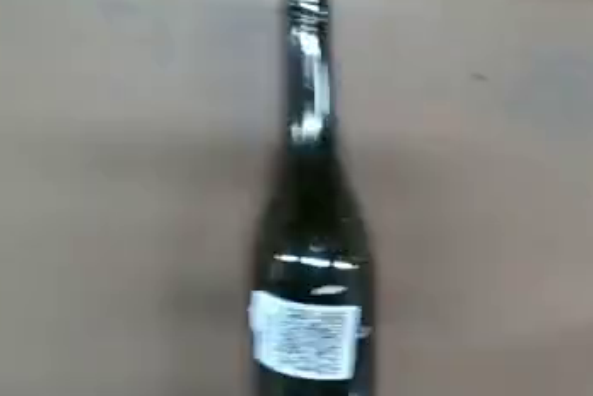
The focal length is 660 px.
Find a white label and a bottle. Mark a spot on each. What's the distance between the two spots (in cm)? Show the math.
White label: at (301, 340), depth ≈ 41.2 cm
Bottle: at (313, 289), depth ≈ 40.7 cm
Gap across the image ≈ 3.3 cm
Depth gap = 41.2 - 40.7 = 0.5 cm
Straight-line distance = √(gap across the image² + depth gap²) = √(3.3² + 0.5²) = 3.3 cm
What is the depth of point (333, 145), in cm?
41.0
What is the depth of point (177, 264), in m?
0.470
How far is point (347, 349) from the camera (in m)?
0.420
